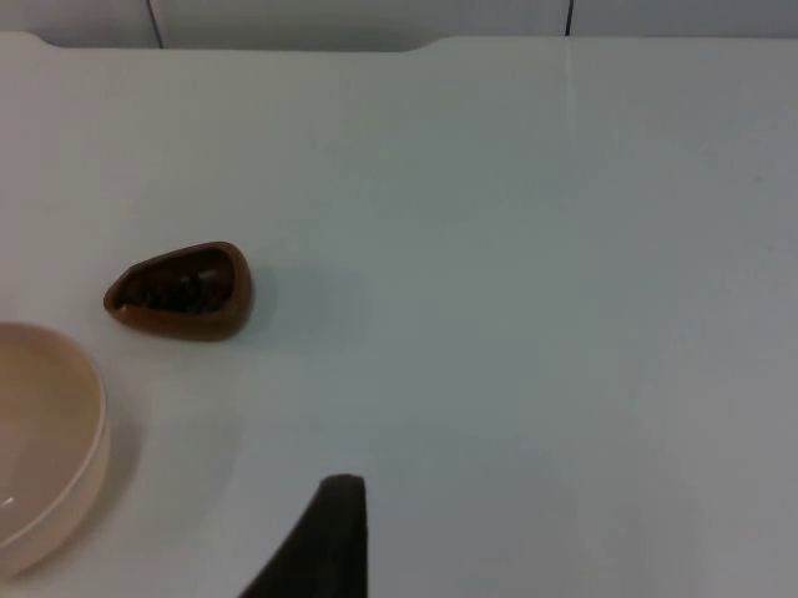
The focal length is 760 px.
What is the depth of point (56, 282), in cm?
53.9
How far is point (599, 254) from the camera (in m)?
0.534
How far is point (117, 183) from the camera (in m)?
0.607
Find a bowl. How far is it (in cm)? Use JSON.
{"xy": [54, 429], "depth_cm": 45.2}
